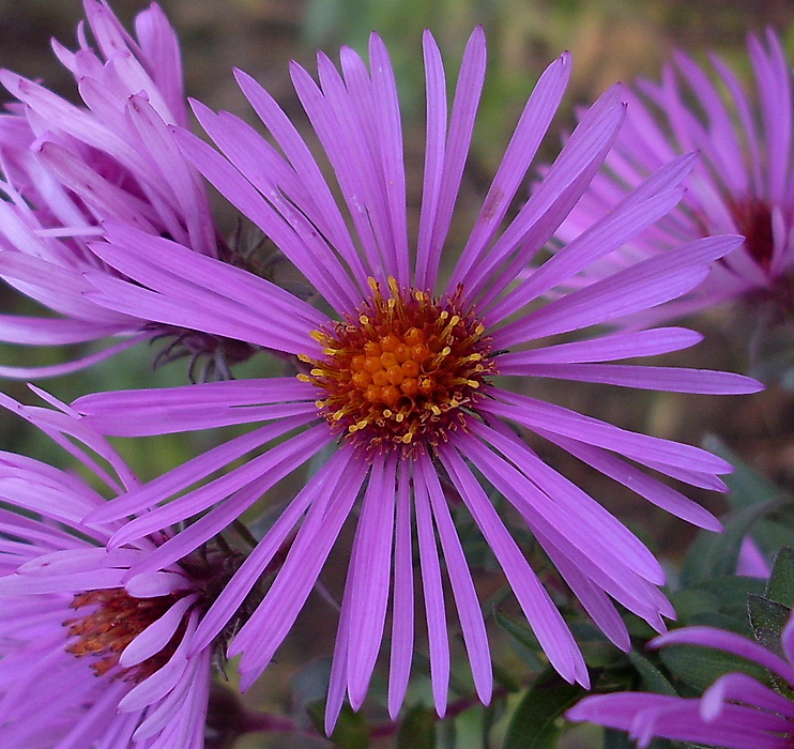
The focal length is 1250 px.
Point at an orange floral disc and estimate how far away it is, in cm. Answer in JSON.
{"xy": [401, 370], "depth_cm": 7.6}
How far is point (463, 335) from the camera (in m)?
0.077
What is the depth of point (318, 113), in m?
0.070
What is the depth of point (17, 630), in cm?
7.0
